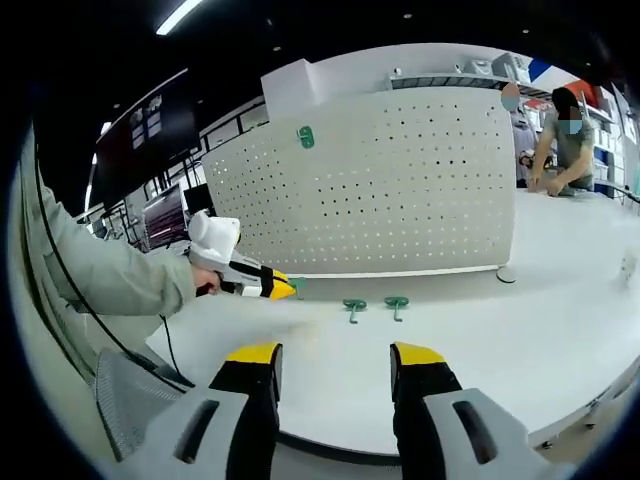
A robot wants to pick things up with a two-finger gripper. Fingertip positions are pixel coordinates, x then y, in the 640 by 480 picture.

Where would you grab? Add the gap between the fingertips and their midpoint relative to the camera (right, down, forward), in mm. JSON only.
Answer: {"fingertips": [[379, 308], [414, 305]], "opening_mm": 63, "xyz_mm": [114, 108, 349]}

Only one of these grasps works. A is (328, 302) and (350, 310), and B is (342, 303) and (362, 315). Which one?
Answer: B

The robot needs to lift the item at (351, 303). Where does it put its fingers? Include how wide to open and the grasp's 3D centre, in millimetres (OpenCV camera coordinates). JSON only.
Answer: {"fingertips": [[343, 312], [372, 305]], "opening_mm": 54, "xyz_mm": [48, 114, 372]}

